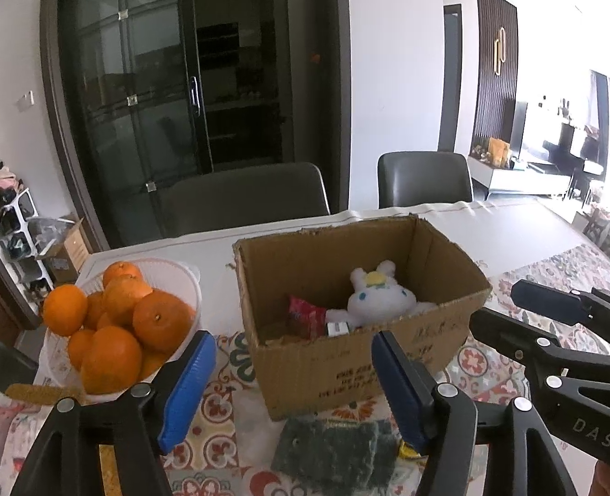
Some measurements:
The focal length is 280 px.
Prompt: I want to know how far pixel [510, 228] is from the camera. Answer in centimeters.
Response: 61.4 cm.

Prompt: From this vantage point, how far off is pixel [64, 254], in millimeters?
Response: 1114 mm.

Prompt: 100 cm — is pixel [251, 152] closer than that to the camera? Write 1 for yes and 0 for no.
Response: 0

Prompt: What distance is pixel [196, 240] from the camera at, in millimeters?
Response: 580 mm.

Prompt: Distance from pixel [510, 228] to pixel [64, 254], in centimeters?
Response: 193.4 cm.

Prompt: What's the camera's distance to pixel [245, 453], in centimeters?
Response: 23.8 cm.

